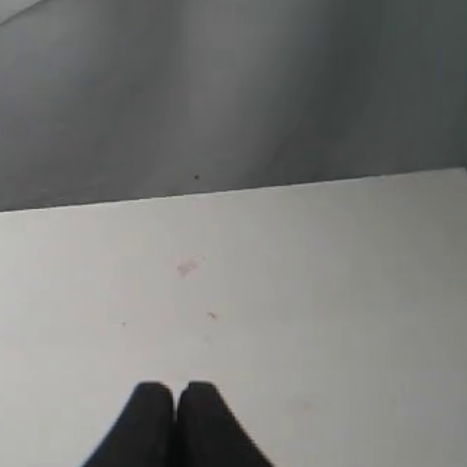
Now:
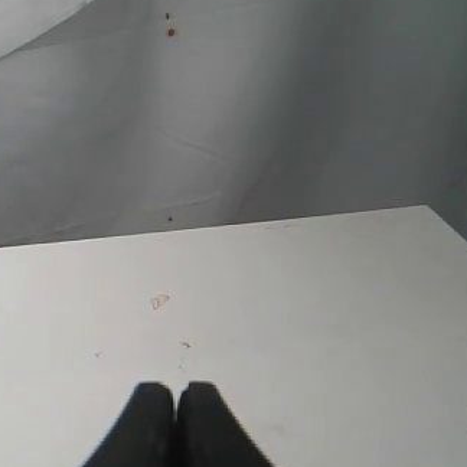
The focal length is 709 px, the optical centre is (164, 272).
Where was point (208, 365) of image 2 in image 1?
[234, 337]
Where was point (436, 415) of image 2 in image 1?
[466, 395]
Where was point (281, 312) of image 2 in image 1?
[309, 282]
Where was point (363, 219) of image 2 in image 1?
[396, 183]
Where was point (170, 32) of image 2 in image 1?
out of view
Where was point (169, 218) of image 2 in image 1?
[195, 176]
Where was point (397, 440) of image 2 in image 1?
[425, 420]
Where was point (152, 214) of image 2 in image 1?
[178, 171]
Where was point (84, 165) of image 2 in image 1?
[109, 121]
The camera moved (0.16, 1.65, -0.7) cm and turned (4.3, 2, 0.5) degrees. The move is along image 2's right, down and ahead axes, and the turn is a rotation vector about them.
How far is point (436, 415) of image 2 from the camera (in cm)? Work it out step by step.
In image 1: (466, 395)
Lens distortion: small
Without the rotation = (466, 395) rotated by (-4.3, -2, -0.5) degrees = (443, 446)
Disparity in y = 446 - 415 = 31 px
Pixels from centre = 446 - 272 = 174 px
Depth = (focal length * move down - pixels from centre * move ahead) / disparity = (709 * 1.65 - 174 * (-0.7)) / 31 = (1169.85 - (-121.8)) / 31 = 1291.65 / 31 = 41.7 cm
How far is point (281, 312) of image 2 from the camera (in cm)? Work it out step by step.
In image 1: (309, 282)
Lens distortion: small
Without the rotation = (309, 282) rotated by (-4.3, -2, -0.5) degrees = (284, 334)
Disparity in y = 334 - 312 = 22 px
Pixels from centre = 334 - 272 = 62 px
Depth = (focal length * move down - pixels from centre * move ahead) / disparity = (709 * 1.65 - 62 * (-0.7)) / 22 = (1169.85 - (-43.4)) / 22 = 1213.25 / 22 = 55.1 cm
